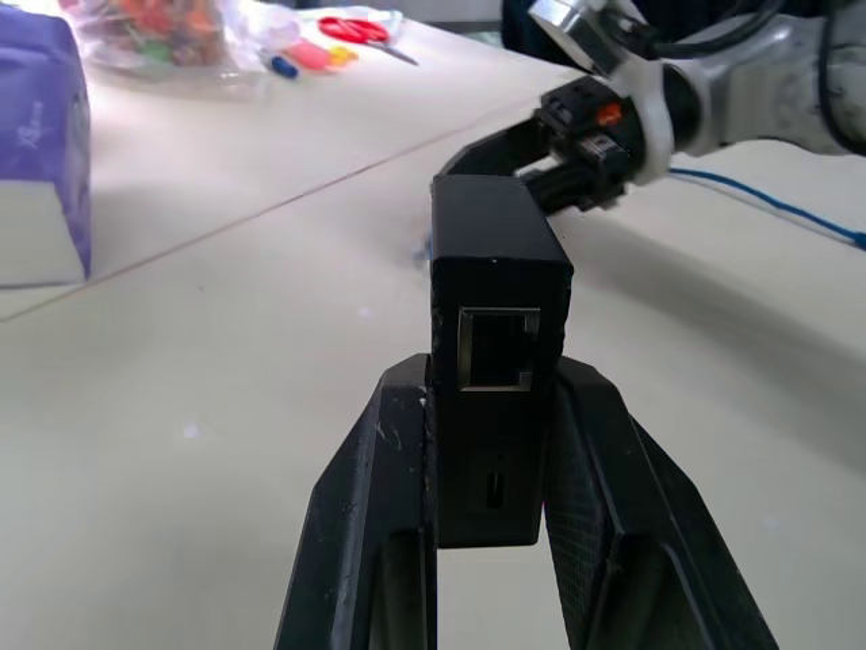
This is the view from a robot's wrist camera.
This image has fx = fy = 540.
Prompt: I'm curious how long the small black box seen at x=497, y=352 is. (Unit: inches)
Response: 2.7 inches or so.

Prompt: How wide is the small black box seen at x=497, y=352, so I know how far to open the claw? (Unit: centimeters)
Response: 1.9 centimeters

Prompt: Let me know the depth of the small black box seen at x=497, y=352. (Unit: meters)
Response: Around 0.080 meters.

